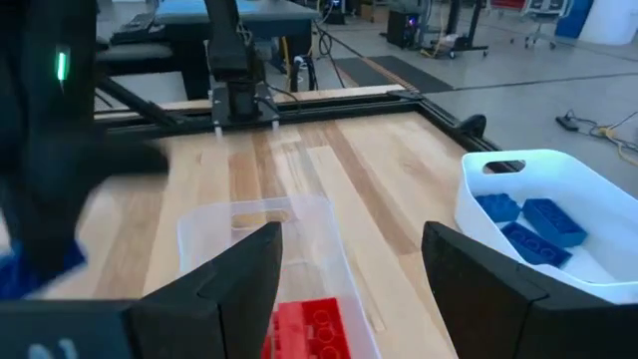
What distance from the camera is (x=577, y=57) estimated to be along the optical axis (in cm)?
462.2

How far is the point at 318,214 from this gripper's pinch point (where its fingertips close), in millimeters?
214

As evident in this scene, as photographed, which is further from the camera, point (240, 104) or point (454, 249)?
point (240, 104)

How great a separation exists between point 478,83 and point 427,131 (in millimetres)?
3647

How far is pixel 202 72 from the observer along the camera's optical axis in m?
0.96

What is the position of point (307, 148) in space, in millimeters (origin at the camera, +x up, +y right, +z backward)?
(55, -26, -563)

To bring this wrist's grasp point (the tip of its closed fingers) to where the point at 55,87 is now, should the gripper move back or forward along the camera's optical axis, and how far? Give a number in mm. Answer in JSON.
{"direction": "forward", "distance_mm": 76}

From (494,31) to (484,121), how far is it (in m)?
6.41

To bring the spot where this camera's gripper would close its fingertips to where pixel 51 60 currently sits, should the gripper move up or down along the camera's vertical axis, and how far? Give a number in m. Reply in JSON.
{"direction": "up", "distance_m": 0.086}

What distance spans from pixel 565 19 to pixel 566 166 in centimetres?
653.1

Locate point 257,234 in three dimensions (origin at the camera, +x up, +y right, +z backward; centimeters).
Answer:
(-1.6, -1.8, -9.2)

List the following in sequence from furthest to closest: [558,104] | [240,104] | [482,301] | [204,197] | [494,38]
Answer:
[494,38] → [558,104] → [240,104] → [204,197] → [482,301]

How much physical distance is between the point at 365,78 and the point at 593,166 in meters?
2.36

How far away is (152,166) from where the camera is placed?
17.9 centimetres

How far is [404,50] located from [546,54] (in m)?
2.16

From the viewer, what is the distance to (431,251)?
98mm

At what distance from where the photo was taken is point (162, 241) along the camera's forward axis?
1.223ft

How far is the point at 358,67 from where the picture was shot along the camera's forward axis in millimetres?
4163

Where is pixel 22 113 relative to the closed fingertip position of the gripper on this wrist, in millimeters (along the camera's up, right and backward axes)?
(55, -177, -67)

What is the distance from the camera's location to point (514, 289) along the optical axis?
6.2cm

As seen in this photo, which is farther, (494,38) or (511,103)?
(494,38)

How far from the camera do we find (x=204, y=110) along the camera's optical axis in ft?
2.16

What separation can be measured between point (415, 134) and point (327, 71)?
11.324ft

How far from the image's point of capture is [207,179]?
0.48 meters

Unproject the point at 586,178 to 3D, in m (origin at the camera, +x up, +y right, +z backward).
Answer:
(0.002, 0.299, -0.362)

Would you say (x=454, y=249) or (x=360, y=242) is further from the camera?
(x=360, y=242)

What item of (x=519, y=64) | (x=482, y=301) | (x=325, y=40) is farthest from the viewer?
(x=325, y=40)
